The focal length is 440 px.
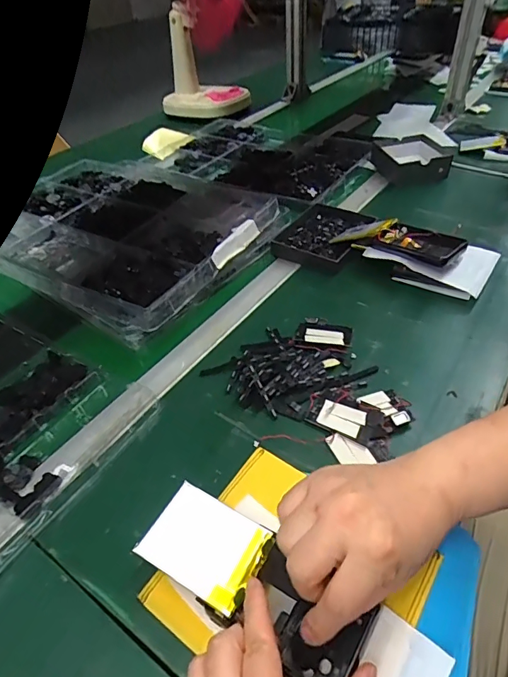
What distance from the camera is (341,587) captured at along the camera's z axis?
0.252m

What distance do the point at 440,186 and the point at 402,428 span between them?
59.1 cm

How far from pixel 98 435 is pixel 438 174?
2.438ft

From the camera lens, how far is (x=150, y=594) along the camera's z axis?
32.9 centimetres

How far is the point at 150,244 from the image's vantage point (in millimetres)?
649

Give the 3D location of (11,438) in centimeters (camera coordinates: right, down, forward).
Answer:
(-23.6, 9.7, 43.1)

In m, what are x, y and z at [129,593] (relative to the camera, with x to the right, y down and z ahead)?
(-0.093, 0.191, 0.332)

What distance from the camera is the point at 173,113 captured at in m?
1.268

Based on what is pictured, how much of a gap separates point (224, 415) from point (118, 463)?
10.9 cm

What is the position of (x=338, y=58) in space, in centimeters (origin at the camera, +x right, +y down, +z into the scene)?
(36.0, -118.8, 185.0)

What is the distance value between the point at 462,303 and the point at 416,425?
0.717ft

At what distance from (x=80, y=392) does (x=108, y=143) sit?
1.266 metres

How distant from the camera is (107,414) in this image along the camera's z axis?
46.3 cm

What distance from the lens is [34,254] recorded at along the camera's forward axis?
27.52 inches

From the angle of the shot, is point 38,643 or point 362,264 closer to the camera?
point 38,643

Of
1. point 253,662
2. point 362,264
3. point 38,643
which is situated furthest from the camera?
point 362,264

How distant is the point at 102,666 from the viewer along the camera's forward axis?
11.92 inches

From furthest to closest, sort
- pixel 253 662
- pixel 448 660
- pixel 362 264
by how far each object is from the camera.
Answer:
pixel 362 264, pixel 448 660, pixel 253 662

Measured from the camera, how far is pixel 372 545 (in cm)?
24.5

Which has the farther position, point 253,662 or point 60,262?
point 60,262

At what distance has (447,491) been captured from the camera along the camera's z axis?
28.4 centimetres

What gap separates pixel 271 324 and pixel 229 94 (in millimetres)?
930

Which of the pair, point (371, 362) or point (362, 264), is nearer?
point (371, 362)
